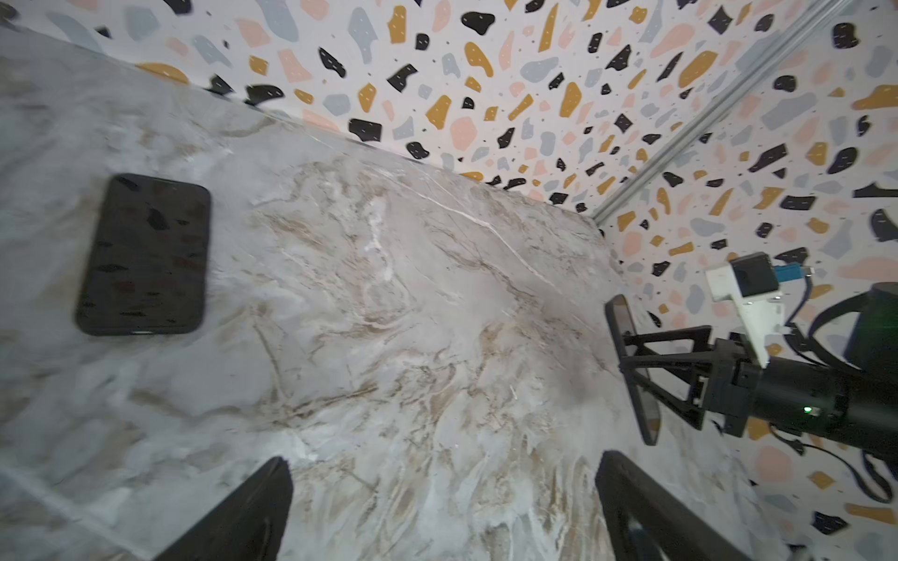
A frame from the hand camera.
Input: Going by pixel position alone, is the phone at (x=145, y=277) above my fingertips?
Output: Yes.
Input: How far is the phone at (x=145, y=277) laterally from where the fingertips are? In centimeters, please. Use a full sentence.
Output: I need to move sideways to line up with the phone at (x=145, y=277), and the move is 24 cm to the left.
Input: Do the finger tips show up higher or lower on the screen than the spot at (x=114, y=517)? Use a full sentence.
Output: In the camera image, the finger tips appear higher than the spot at (x=114, y=517).
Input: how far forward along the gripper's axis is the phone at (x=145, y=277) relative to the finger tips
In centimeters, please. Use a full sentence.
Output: Looking down the gripper's axis, the fingertips are behind the phone at (x=145, y=277) by 18 cm.
